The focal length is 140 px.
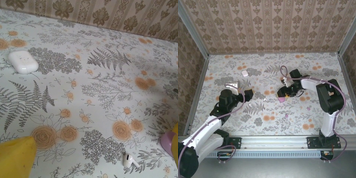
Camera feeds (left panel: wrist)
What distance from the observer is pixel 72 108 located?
28.6 centimetres

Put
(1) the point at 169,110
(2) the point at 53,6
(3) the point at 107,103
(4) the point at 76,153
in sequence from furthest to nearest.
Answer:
(2) the point at 53,6 → (1) the point at 169,110 → (3) the point at 107,103 → (4) the point at 76,153

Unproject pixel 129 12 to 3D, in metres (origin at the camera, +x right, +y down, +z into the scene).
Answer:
(0.161, -0.304, 0.558)

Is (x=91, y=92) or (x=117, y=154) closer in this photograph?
(x=117, y=154)

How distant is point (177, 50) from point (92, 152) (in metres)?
0.636

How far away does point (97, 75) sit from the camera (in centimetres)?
36.7

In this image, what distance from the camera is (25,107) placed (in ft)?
0.858

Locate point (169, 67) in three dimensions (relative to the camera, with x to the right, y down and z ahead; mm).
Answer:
(300, -80, 514)

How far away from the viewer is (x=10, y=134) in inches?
8.98

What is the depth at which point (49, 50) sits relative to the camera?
1.227 ft

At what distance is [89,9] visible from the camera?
51.5 centimetres

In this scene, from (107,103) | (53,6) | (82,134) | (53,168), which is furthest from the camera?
(53,6)

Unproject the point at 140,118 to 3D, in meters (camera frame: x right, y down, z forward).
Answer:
(0.117, 0.067, 0.322)

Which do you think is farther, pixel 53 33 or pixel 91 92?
pixel 53 33

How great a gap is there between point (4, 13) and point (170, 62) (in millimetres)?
574

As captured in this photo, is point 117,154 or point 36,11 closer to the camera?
point 117,154

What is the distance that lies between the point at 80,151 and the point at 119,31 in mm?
487

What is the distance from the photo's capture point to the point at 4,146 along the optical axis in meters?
0.078

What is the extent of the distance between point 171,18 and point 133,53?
0.326 meters

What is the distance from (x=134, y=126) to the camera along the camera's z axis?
0.302 metres

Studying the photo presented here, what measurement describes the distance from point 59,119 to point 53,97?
48 mm

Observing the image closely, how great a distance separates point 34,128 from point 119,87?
0.218 meters

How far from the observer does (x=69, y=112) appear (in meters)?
0.281
